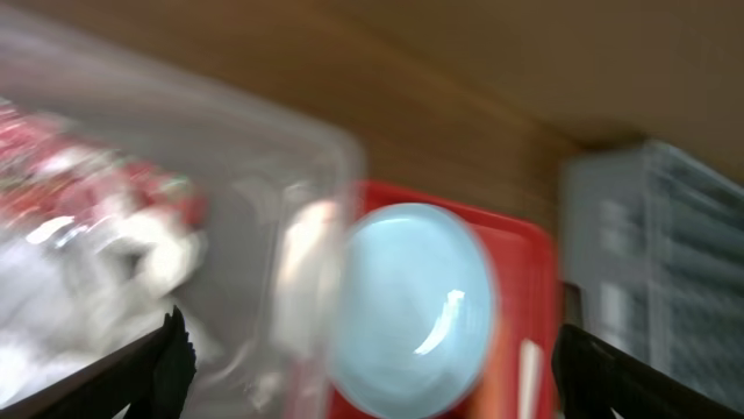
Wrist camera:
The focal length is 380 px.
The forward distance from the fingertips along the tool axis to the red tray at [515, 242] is 0.290 m.
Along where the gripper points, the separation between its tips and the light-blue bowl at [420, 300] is 0.206 m.
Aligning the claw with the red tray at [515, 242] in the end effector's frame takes 0.159 m to the right and 0.144 m down.
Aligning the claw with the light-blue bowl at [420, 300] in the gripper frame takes 0.044 m to the right and 0.156 m down.
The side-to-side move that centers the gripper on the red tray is 0.159 m to the right.
